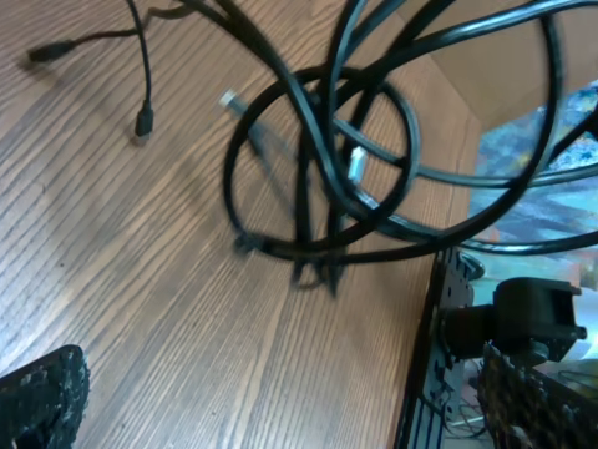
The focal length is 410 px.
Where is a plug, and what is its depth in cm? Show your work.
Pixel: (45, 54)
Opposite edges: (29, 57), (76, 45)
Apparent span = sqrt((76 - 29)**2 + (57 - 45)**2) = 49 px
True span ~ 4.0 cm
Depth = focal length * true span / apparent span = 410 * 4.0 / 49 = 33.5 cm
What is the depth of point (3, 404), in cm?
6.7
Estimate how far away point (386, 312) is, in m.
0.504
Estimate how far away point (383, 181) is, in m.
0.582
